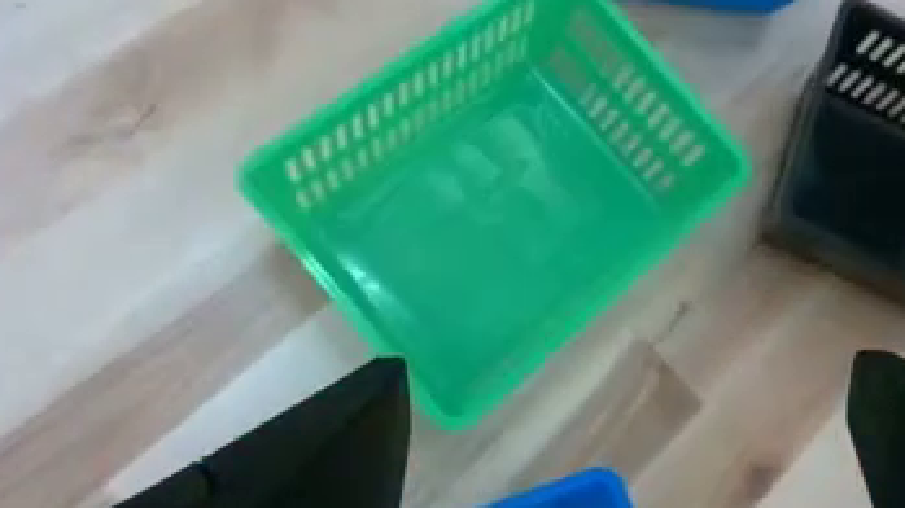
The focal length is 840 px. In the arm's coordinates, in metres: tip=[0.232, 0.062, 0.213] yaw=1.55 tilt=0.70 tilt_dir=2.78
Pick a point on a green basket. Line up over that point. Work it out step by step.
Green basket: pixel (478, 195)
Going straight down, the gripper lands at: (424, 472)
Offset right in the image ≈ 0.018 m
Offset up in the image ≈ 0.111 m
Image right, in the arm's axes = (cos(yaw), sin(yaw)) = (cos(1.55), sin(1.55)) = (0.021, 1.000)
Image up, in the arm's axes = (-sin(yaw), cos(yaw)) = (-1.000, 0.021)
Move = offset right × image right + offset up × image up = 0.018 × (0.021, 1.000) + 0.111 × (-1.000, 0.021) = (-0.111, 0.020) m
New position = tip + move = (0.232, 0.062) + (-0.111, 0.020) = (0.121, 0.082) m
Length of the move = √((-0.111)² + 0.020²) = 0.113 m
Lined up before the move (within 0.02 m)? 0.113 ≥ 0.02, so no
